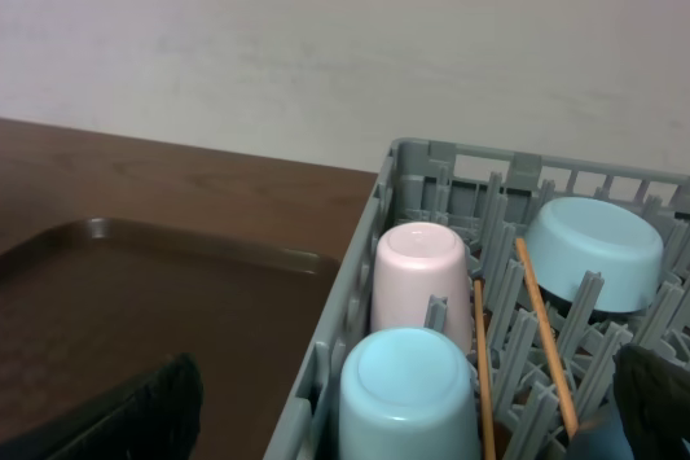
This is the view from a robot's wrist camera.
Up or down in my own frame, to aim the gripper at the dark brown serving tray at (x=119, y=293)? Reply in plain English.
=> In gripper coordinates, the vertical direction toward the dark brown serving tray at (x=119, y=293) is down.
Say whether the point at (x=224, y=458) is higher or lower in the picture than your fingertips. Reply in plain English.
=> In the picture, the point at (x=224, y=458) appears lower than the fingertips.
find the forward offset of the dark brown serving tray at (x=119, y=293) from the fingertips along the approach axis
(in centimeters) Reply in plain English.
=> Only counting the approach direction, the dark brown serving tray at (x=119, y=293) is forward of the fingertip plane by 22.1cm.
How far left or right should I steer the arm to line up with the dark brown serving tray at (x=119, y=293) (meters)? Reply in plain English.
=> The side-to-side move that centers the gripper on the dark brown serving tray at (x=119, y=293) is 0.235m left.
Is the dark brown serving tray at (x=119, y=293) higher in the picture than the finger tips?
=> Yes.
